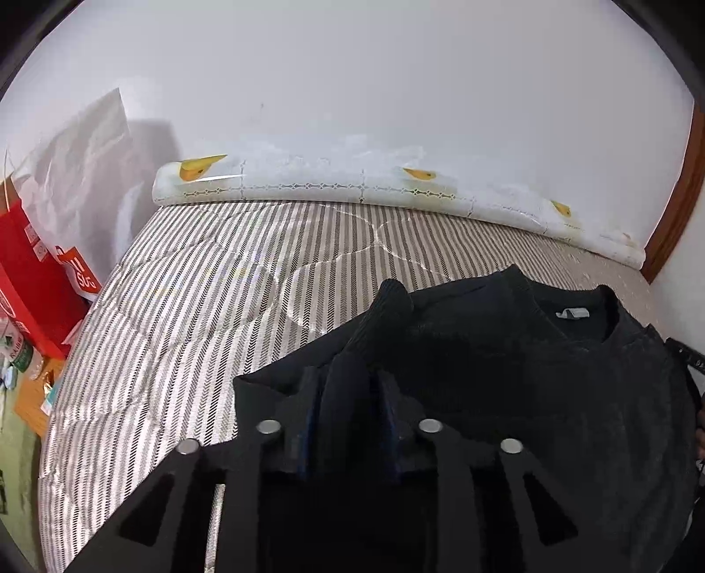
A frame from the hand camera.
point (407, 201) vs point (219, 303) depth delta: 3.5 inches.
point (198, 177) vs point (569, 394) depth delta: 4.2 inches.
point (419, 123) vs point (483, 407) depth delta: 5.7 inches.
